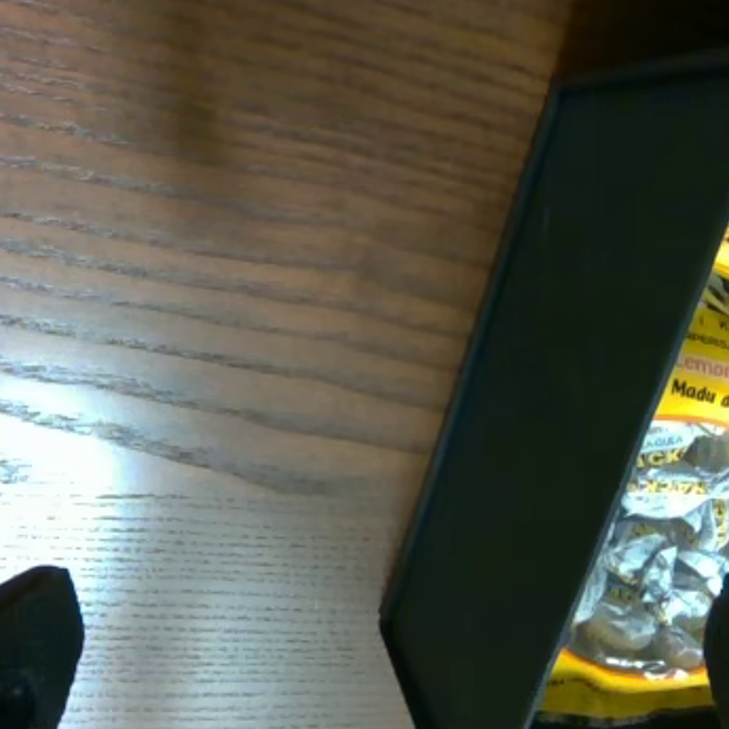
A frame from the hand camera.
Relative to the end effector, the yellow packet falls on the right.
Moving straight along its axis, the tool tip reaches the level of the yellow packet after 0.089 m.
